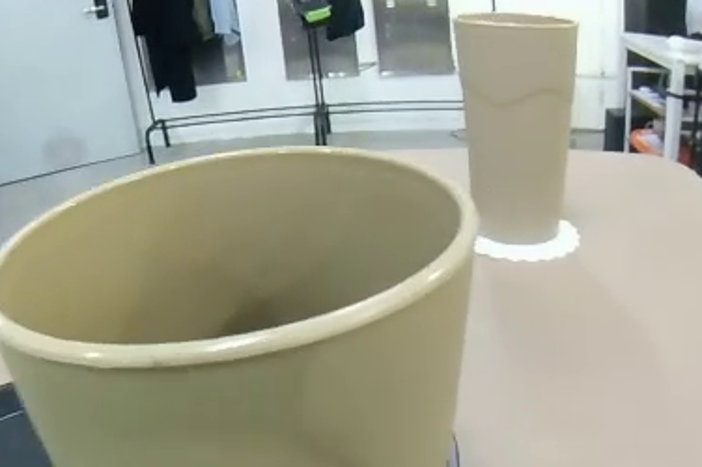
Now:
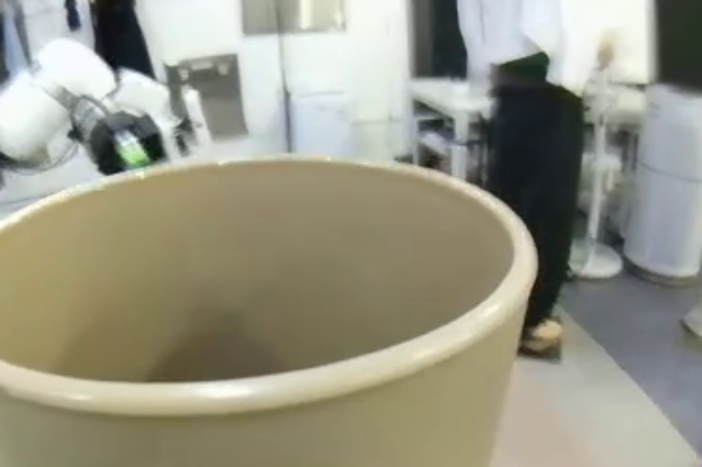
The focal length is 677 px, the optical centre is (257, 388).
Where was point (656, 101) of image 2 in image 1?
out of view
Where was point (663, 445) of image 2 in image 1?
out of view
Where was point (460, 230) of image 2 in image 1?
moved
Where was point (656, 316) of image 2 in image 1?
out of view
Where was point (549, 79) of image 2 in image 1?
out of view
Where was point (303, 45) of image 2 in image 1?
out of view
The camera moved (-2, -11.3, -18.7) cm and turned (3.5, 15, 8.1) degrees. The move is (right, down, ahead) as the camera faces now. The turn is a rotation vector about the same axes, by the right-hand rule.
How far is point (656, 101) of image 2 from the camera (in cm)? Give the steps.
Same point in image 1: out of view, so can't triangulate
Depth by eye ≈ 222.9 cm
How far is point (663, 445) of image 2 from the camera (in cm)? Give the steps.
Same point in image 1: out of view, so can't triangulate
Depth by eye ≈ 175.4 cm
